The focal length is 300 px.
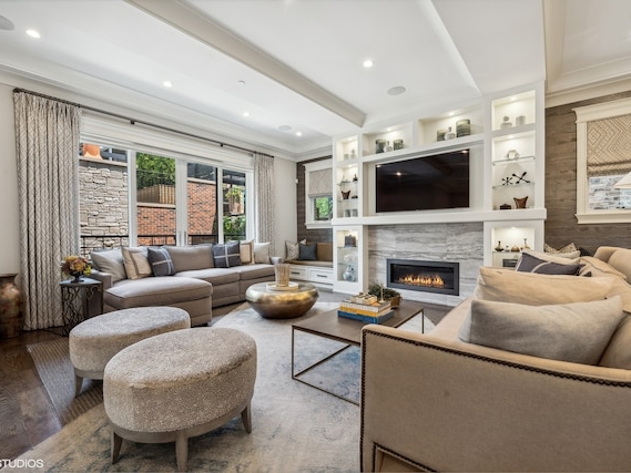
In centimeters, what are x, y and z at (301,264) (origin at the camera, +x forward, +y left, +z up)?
(569, 28, -53)

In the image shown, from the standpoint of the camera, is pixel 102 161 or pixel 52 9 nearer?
pixel 52 9

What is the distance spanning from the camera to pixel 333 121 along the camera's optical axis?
4.39 m

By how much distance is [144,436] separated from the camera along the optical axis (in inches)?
48.3

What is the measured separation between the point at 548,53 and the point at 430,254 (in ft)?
8.42

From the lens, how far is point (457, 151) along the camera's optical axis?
4051 millimetres

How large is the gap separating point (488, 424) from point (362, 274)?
404 cm

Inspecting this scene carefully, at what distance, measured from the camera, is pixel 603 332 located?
85 cm

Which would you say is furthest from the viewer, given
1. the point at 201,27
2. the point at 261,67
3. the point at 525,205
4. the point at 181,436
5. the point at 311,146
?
the point at 311,146

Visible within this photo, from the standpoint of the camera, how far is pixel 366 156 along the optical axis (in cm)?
477

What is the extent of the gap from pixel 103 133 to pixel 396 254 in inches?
172

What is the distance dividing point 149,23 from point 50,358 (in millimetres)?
2767

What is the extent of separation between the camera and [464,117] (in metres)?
4.14

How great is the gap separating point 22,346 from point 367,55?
4259mm

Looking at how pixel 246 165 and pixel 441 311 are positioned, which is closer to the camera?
pixel 441 311

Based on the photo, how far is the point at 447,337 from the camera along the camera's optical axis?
4.27ft

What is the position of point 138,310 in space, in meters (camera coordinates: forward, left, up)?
(2.21, 1.35, -0.56)

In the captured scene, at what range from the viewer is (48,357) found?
2390mm

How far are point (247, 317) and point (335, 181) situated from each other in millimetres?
2735

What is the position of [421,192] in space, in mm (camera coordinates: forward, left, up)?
(4355, -1533, 644)

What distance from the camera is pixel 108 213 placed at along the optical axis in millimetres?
3890

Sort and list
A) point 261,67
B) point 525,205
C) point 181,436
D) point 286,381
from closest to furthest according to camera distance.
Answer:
point 181,436
point 286,381
point 261,67
point 525,205

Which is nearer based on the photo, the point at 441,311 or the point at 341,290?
the point at 441,311
